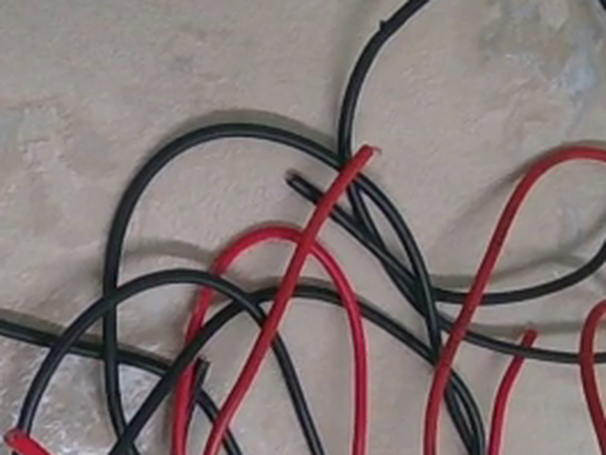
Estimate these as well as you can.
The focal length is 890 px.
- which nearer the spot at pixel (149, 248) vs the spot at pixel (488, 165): the spot at pixel (149, 248)
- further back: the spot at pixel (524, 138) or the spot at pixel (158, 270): the spot at pixel (524, 138)
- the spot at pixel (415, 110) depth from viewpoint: 22.9 centimetres
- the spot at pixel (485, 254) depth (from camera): 24.2 centimetres
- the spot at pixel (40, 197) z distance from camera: 18.3 centimetres
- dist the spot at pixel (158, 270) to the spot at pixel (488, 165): 9.6 centimetres
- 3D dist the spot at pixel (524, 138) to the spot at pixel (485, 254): 3.4 centimetres
